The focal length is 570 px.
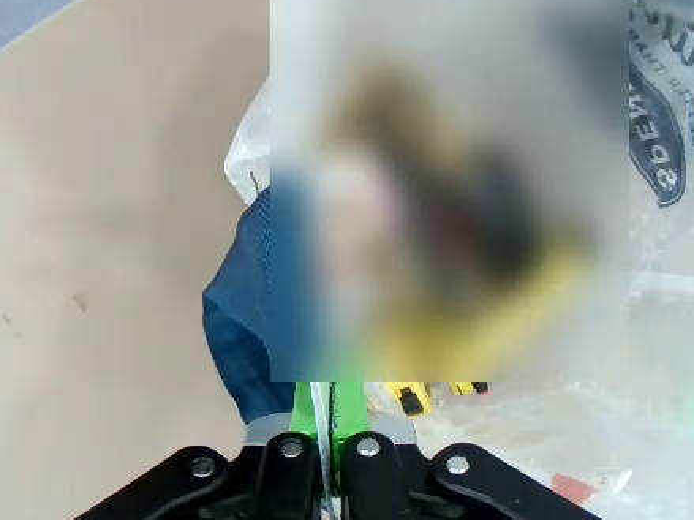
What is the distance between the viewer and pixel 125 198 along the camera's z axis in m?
0.369

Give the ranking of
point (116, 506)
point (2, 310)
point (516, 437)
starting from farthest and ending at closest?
point (2, 310) → point (516, 437) → point (116, 506)

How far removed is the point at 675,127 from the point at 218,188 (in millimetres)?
288

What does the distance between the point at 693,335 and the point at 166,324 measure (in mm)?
327

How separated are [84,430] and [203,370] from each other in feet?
0.326

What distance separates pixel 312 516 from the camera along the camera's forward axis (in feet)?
0.303

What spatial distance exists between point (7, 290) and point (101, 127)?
13.3 cm

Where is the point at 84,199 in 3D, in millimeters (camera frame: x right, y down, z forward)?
(-179, -41, 363)

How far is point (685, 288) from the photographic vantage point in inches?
10.87

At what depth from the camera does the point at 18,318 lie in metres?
0.355

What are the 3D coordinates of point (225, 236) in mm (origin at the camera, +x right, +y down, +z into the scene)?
(-83, -16, 385)

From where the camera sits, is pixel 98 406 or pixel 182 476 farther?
pixel 98 406

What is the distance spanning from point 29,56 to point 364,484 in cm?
38.9

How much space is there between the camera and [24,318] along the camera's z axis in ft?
1.167

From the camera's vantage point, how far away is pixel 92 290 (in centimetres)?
36.6

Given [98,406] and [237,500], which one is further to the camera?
[98,406]

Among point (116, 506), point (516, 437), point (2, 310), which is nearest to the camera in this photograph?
point (116, 506)

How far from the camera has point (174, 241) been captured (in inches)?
14.85

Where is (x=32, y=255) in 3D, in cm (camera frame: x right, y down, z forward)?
(-21.7, -0.3, 35.6)

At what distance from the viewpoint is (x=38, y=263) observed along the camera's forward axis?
357mm

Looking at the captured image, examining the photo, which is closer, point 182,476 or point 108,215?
point 182,476

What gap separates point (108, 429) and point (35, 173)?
0.187 m

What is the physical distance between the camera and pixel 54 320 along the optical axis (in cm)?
36.1
